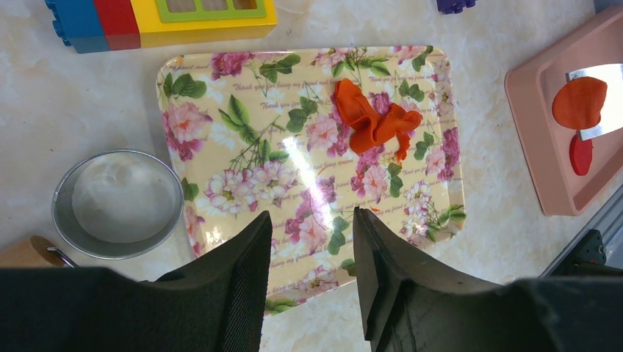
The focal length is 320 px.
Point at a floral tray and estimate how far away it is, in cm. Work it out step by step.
Location: (258, 133)
Opposite edges: (300, 50), (328, 289)
Span in the image = sqrt((328 - 300)^2 + (289 - 50)^2) = 241 px
Actual span: about 21.4 cm
Distance from the camera = focal length * actual span / span in the image = 320 * 21.4 / 241 = 28.4 cm
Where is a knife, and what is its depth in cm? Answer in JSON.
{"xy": [606, 72], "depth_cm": 41.4}
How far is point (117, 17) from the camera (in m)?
0.192
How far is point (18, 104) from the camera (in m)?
0.196
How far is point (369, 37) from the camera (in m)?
0.317
